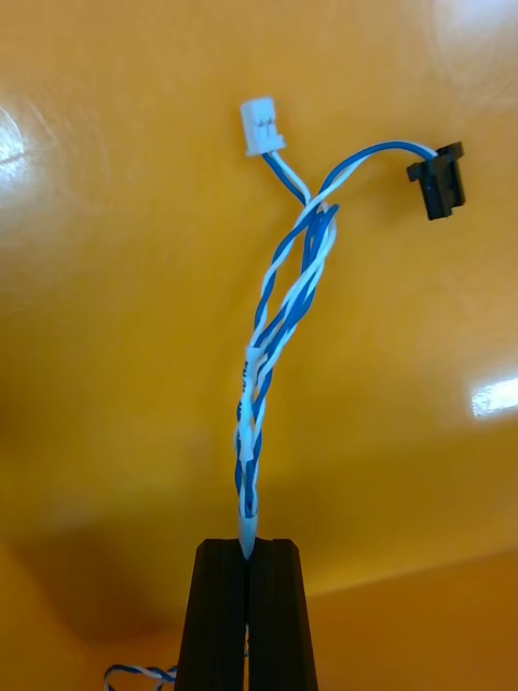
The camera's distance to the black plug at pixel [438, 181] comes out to 0.076 m.
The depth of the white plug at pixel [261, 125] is 0.075 m.
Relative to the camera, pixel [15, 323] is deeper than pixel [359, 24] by 0.023 m.
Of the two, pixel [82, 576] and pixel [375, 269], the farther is pixel [82, 576].
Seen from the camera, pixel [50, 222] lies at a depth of 0.084 m.
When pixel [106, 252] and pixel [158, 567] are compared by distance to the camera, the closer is pixel [106, 252].
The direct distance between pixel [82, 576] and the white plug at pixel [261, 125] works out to 0.131 m.
